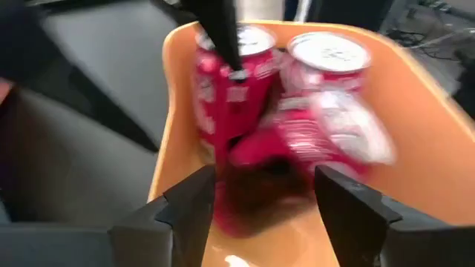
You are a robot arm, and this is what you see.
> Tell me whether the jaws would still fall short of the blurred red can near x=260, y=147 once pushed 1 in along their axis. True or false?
true
